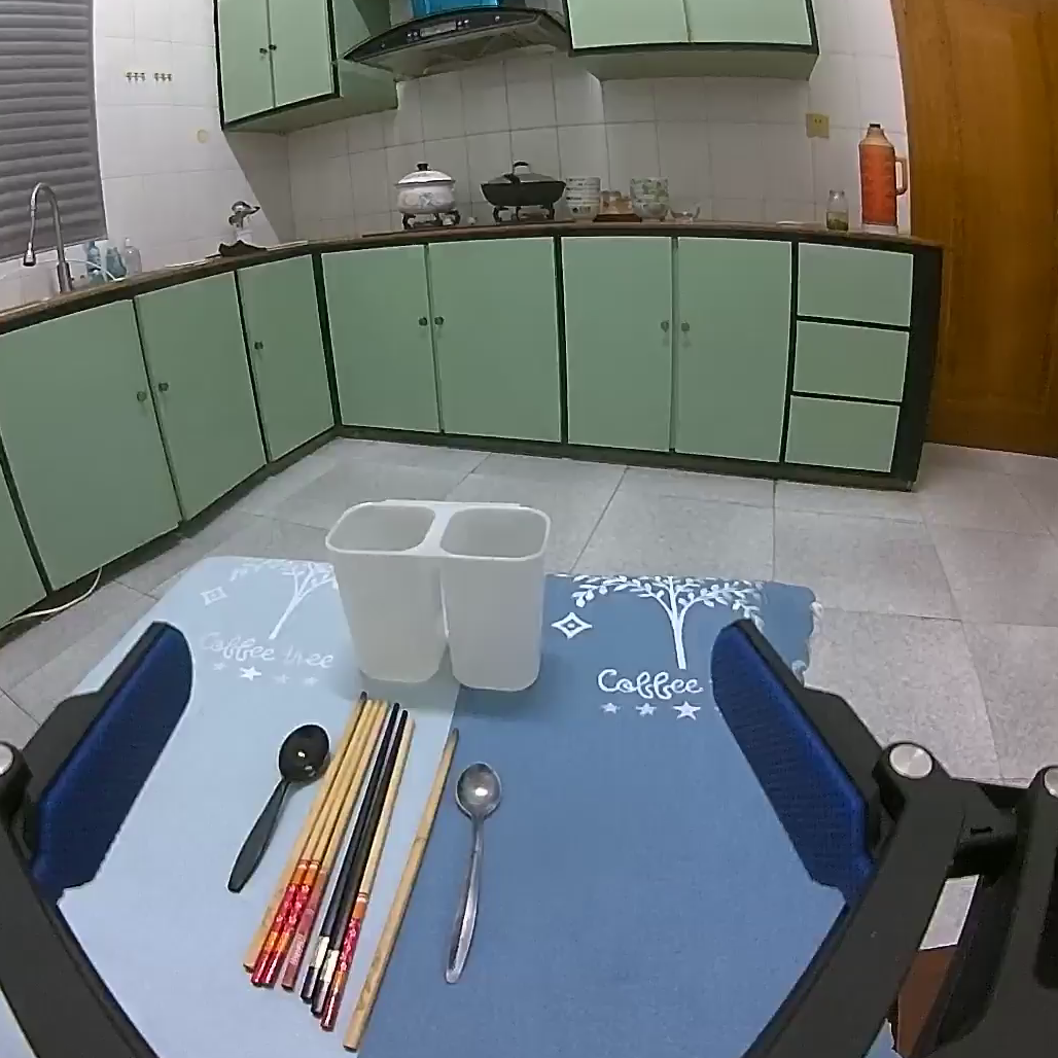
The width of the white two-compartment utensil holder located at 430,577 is 0.142 m.
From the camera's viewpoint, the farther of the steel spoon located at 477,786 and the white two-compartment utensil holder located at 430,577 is the white two-compartment utensil holder.
